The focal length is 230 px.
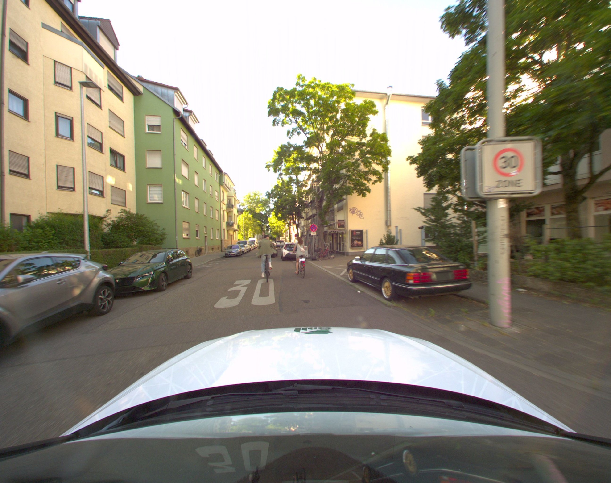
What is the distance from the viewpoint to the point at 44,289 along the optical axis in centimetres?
388

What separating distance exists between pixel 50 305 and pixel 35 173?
39.4 ft

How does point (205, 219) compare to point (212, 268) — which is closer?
point (212, 268)

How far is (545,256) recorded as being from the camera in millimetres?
5616

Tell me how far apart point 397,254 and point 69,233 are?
550 inches

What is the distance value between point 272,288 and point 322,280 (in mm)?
2233

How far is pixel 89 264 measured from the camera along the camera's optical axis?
17.0ft

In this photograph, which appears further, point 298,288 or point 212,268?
point 212,268

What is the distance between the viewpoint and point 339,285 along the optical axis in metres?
8.09

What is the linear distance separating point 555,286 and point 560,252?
84 cm

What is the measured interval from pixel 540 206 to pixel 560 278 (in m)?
11.1

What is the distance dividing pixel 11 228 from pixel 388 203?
71.5 feet

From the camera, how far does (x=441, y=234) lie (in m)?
9.02

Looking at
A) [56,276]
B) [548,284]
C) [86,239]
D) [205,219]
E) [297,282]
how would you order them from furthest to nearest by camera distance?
1. [205,219]
2. [86,239]
3. [297,282]
4. [548,284]
5. [56,276]

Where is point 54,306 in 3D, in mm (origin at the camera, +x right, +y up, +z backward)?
(-4595, -1175, -4118)

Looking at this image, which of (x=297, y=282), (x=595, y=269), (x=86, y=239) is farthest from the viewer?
(x=86, y=239)

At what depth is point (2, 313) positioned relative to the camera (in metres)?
3.27

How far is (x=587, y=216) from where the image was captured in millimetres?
11147

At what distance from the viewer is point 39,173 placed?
11254 mm

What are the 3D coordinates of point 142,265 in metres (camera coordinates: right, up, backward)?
(-5.58, -0.85, -7.63)

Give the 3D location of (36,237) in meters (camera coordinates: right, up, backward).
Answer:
(-10.80, 0.11, -9.04)

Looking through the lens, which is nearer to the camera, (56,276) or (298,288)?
(56,276)

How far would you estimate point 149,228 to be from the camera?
15.1 meters
